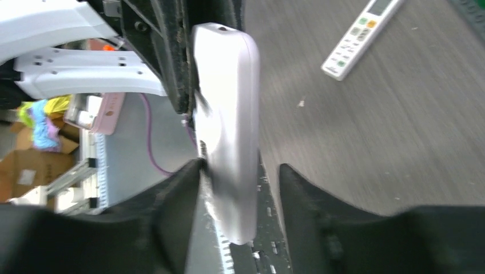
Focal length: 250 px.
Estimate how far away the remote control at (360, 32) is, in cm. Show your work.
Physical size ≈ 4.0 cm
Edges: (351, 25), (372, 41)
Apparent size = sqrt((372 - 351)^2 + (41 - 25)^2) = 26 px
Depth = focal length * physical size / apparent size = 250 * 4.0 / 26 = 38.5 cm
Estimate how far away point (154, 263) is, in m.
0.070
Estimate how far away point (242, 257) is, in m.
0.419
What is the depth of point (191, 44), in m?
0.113
